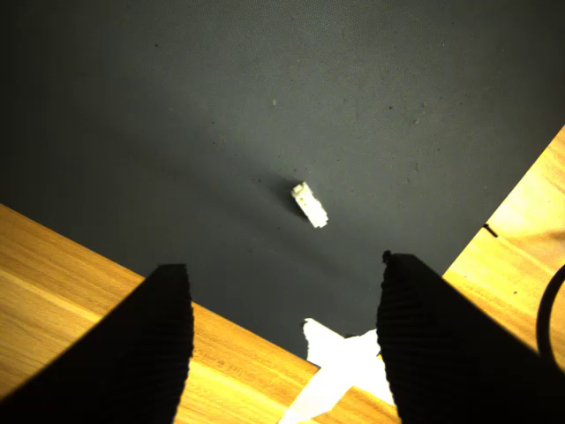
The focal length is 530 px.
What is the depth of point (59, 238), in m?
0.29
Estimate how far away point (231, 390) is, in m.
0.31
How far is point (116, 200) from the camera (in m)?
0.28
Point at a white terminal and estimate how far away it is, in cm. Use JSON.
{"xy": [303, 194], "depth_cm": 26.9}
